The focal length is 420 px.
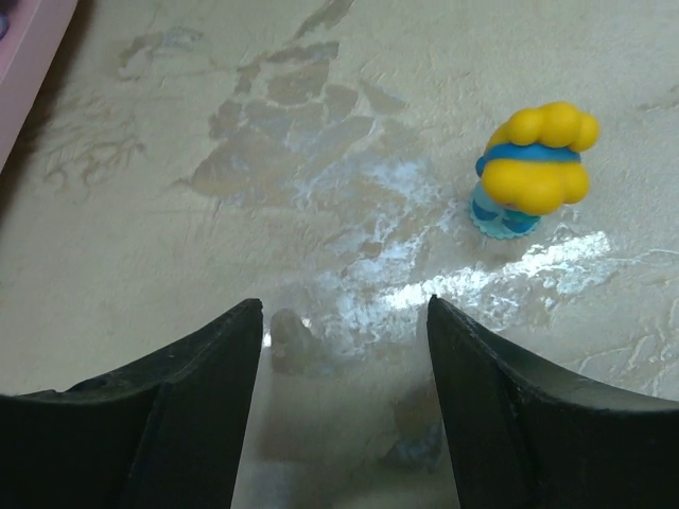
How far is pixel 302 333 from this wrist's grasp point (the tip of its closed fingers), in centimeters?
2.1

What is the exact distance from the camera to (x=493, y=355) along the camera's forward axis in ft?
0.307

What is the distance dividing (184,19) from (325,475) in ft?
0.713

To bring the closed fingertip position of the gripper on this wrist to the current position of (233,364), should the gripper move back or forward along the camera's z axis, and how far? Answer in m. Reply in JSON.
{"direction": "back", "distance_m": 0.033}

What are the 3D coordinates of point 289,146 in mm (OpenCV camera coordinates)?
(-25, -49, 179)

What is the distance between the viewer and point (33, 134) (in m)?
0.204

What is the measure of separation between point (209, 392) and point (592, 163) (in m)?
0.153

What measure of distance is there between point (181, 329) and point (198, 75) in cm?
11.8

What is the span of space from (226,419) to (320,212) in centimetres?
8.8

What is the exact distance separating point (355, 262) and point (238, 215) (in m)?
0.055

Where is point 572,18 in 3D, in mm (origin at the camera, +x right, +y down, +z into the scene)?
(93, -100, 170)

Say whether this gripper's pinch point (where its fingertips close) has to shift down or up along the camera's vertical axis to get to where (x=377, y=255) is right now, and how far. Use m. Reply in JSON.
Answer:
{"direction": "up", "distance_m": 0.020}

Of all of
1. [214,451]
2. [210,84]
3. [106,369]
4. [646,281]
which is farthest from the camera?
[210,84]

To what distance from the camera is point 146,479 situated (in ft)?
0.222

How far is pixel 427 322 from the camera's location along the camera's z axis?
0.152 meters

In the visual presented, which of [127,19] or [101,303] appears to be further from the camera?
[127,19]

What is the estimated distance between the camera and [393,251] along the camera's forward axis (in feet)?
0.527

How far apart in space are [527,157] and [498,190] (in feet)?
0.037

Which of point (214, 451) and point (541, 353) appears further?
point (541, 353)

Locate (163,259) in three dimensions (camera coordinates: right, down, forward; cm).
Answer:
(-7.8, -0.1, 17.7)

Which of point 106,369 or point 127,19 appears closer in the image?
point 106,369

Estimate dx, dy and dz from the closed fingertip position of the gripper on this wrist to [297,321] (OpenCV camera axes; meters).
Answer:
(-0.018, 0.005, 0.011)

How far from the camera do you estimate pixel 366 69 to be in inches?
7.13

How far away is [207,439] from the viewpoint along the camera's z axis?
3.74 inches

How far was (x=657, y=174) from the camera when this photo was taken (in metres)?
0.150

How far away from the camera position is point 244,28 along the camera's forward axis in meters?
0.198

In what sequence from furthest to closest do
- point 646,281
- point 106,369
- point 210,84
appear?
point 210,84
point 106,369
point 646,281
